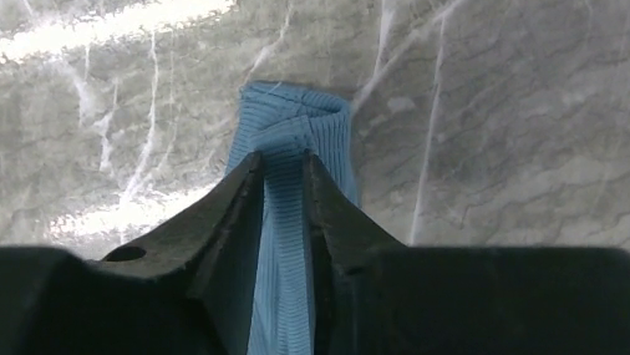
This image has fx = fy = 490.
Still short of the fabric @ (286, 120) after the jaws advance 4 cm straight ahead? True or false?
false
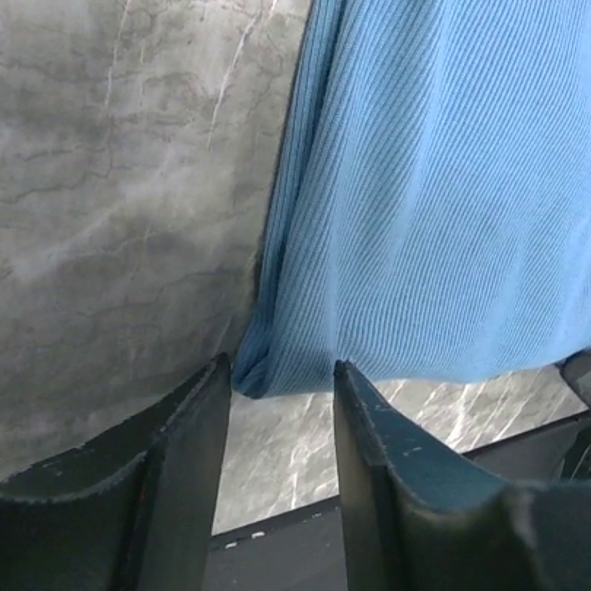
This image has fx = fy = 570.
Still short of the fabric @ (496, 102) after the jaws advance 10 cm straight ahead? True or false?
false
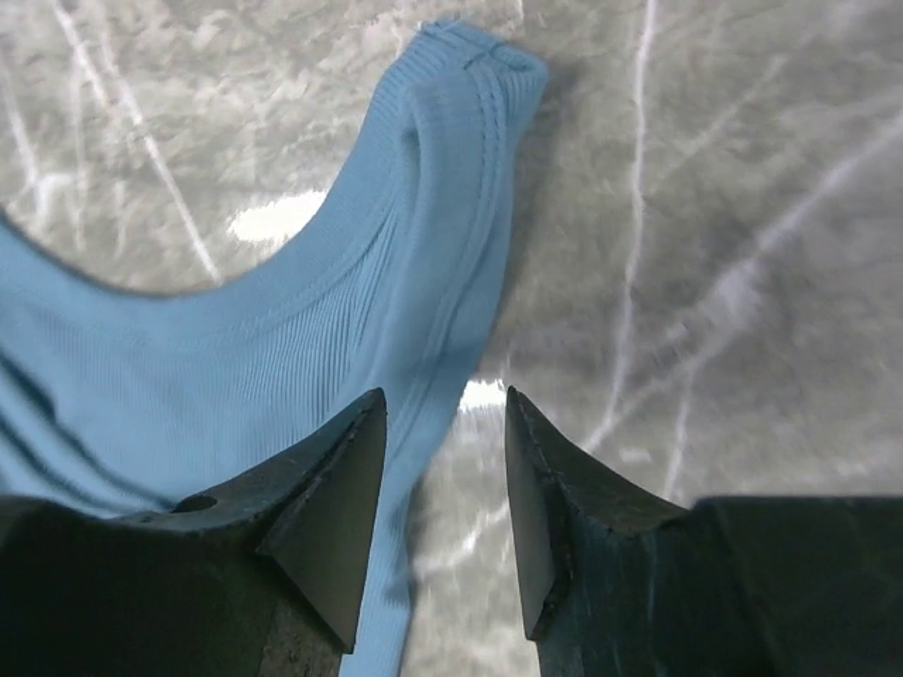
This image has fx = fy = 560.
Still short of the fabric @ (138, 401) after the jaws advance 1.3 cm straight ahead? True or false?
true
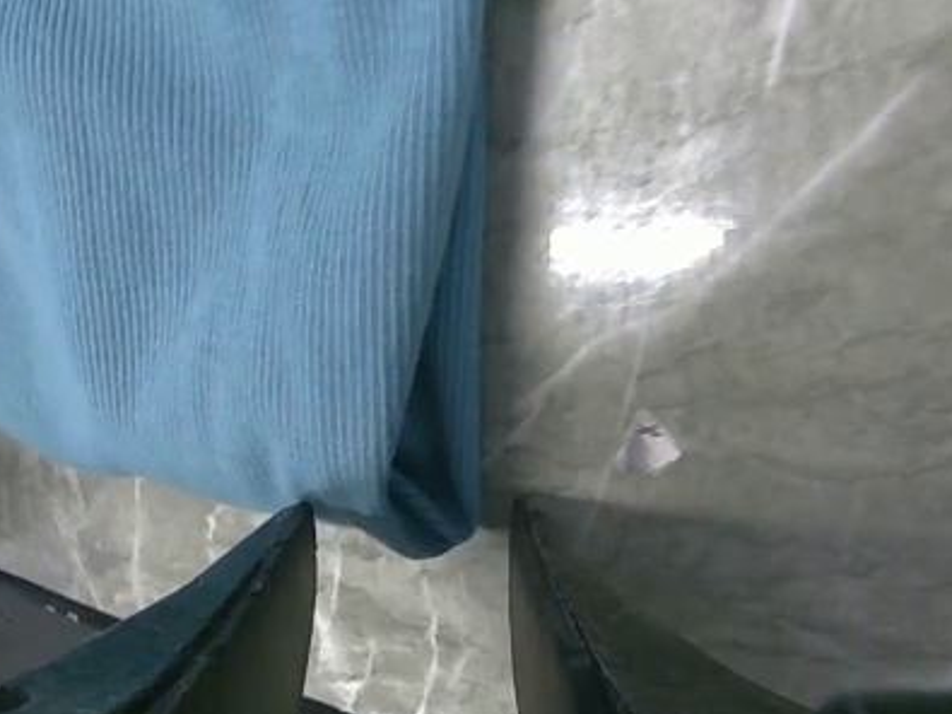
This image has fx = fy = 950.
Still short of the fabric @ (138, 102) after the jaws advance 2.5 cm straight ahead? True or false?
true
